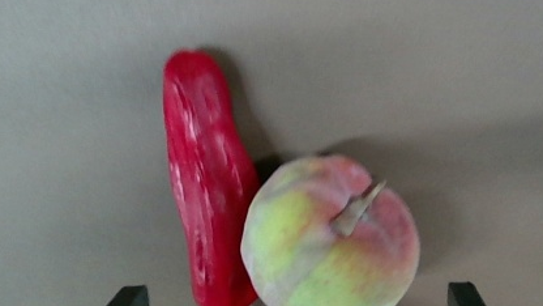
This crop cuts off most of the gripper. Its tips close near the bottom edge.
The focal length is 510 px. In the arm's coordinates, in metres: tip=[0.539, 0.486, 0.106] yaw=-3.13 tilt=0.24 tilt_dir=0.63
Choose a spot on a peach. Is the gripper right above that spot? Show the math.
Peach: at (332, 242)
Spot straight below the gripper: (330, 223)
Error right in the picture ≈ 0.001 m
Error up in the picture ≈ -0.007 m
Picture right, in the arm's axes = (cos(yaw), sin(yaw)) = (cos(-3.13), sin(-3.13)) = (-1.000, -0.012)
Picture up, in the arm's axes = (-sin(yaw), cos(yaw)) = (0.012, -1.000)
Move = error right · picture right + error up · picture up = 0.001 · (-1.000, -0.012) + (-0.007) · (0.012, -1.000) = (-0.001, 0.007) m
New position = tip + move = (0.539, 0.486) + (-0.001, 0.007) = (0.538, 0.493) m
Distance to move = √((-0.001)² + 0.007²) = 0.007 m
Lined up (within 0.02 m)? 0.007 < 0.02, so yes
